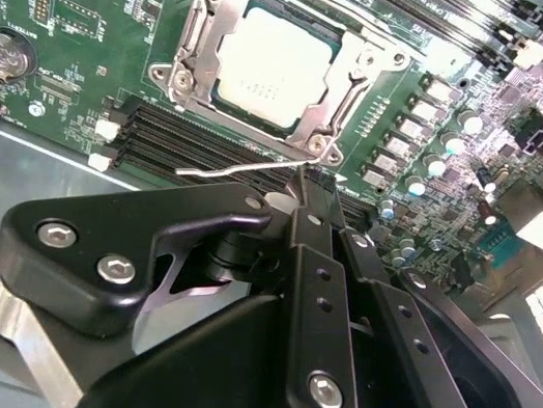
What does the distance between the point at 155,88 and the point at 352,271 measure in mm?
139

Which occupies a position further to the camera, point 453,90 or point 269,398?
point 453,90

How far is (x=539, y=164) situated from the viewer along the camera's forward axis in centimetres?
20.2

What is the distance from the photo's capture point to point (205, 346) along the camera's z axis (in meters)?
0.07

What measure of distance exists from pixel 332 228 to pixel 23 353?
8.7 centimetres

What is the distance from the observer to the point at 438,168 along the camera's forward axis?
0.20m

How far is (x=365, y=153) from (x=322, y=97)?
1.56 inches

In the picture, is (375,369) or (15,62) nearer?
(375,369)

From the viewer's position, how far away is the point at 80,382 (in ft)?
0.20

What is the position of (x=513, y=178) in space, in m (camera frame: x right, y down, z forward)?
(0.125, -0.013, 0.208)

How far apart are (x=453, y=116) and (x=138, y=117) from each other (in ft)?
0.50

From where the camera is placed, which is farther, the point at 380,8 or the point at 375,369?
the point at 380,8

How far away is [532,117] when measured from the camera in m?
0.19

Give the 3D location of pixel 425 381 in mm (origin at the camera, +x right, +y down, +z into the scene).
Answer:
(28, 32, 72)

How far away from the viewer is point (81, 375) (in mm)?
63

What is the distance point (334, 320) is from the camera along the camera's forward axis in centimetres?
7.9

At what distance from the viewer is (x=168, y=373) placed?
6.2 centimetres
